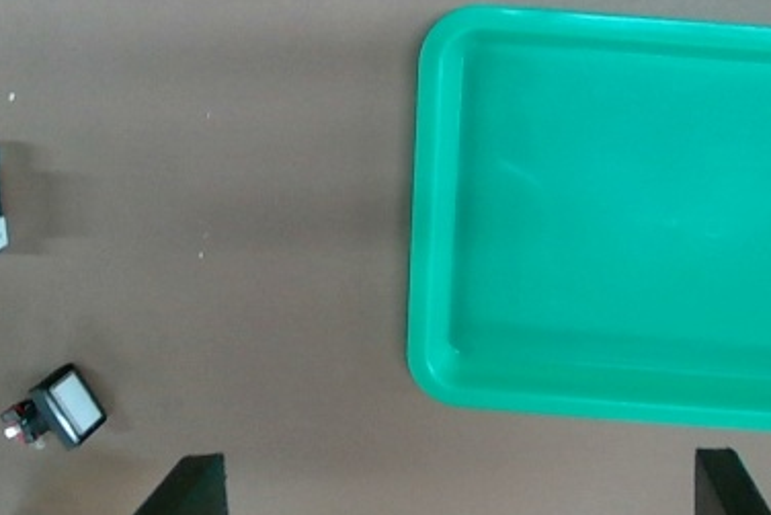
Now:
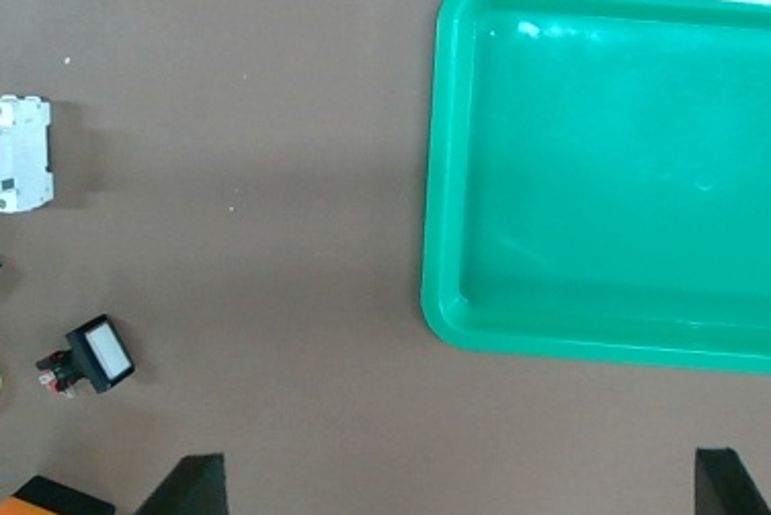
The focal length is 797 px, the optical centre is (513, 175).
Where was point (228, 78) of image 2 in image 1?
[191, 117]
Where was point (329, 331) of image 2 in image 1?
[310, 381]
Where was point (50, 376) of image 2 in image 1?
[16, 429]
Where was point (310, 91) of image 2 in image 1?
[281, 130]
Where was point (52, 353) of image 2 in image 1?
[17, 403]
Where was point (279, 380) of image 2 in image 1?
[260, 430]
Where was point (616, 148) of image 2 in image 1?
[618, 192]
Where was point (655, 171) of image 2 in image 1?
[660, 216]
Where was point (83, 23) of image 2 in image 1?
[26, 56]
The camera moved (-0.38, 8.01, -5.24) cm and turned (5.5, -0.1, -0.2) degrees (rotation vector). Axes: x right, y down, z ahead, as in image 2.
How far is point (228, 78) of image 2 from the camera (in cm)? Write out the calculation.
Match in image 1: (191, 117)
Lens distortion: small
Corrected for the turn = (191, 117) rotated by (-5.5, 0.1, 0.2) degrees = (193, 193)
Disparity in y = 193 - 78 = 115 px
Pixels from centre = 193 - 175 = 18 px
Depth = (focal length * move down - pixels from centre * move ahead) / disparity = (797 * 8.01 - 18 * (-5.24)) / 115 = (6383.97 - (-94.32)) / 115 = 6478.29 / 115 = 56.3 cm
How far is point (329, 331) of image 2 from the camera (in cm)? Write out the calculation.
Match in image 1: (310, 381)
Lens distortion: small
Corrected for the turn = (310, 381) rotated by (-5.5, 0.1, 0.2) degrees = (304, 464)
Disparity in y = 464 - 331 = 133 px
Pixels from centre = 464 - 175 = 289 px
Depth = (focal length * move down - pixels from centre * move ahead) / disparity = (797 * 8.01 - 289 * (-5.24)) / 133 = (6383.97 - (-1514.36)) / 133 = 7898.33 / 133 = 59.4 cm
